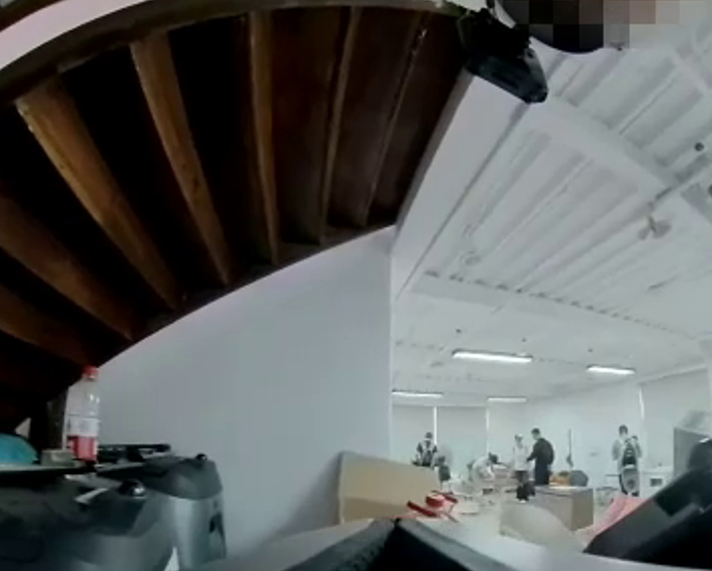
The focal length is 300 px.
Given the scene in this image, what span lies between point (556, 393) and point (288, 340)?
17.789ft

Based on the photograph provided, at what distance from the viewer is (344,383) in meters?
1.521

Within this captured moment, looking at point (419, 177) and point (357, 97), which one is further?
point (419, 177)

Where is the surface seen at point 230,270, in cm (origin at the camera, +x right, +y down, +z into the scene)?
(-63.0, -9.2, 153.1)

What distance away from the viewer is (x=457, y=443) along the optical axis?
4744mm

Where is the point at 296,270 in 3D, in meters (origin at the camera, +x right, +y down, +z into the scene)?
(-0.328, -0.088, 1.725)

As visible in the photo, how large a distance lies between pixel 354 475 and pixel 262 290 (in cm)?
106.2

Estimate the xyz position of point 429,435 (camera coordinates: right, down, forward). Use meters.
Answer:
(1.284, 2.619, 4.791)

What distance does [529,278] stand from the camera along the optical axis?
8.298 ft

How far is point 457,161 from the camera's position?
1.337m

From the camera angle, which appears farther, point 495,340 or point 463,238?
point 495,340

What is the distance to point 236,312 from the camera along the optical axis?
1.551 metres

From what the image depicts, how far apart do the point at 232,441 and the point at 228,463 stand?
10.8cm

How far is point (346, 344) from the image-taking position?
161.7 centimetres

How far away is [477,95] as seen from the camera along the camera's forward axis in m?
1.047

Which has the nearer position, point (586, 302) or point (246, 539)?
point (246, 539)

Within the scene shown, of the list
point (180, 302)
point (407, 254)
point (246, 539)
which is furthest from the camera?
point (407, 254)

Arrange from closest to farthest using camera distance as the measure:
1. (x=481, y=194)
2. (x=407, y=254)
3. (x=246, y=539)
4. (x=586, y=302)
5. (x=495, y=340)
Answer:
(x=246, y=539), (x=481, y=194), (x=407, y=254), (x=586, y=302), (x=495, y=340)

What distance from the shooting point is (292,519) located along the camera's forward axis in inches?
45.13

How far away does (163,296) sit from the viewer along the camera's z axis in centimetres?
130.3

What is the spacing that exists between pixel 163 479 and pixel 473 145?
167.5 cm

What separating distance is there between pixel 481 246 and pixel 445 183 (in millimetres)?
943

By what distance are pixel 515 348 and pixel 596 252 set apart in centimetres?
219.8
